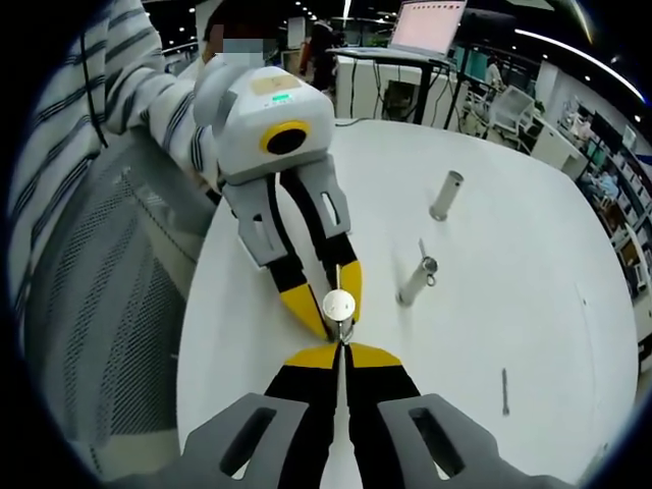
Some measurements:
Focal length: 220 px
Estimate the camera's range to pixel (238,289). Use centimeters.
19.4

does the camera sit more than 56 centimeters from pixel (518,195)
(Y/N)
N.

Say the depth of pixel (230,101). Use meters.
0.083

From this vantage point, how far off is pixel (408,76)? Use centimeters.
131.7

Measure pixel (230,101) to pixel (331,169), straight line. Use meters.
0.091

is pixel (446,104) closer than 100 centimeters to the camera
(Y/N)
N.

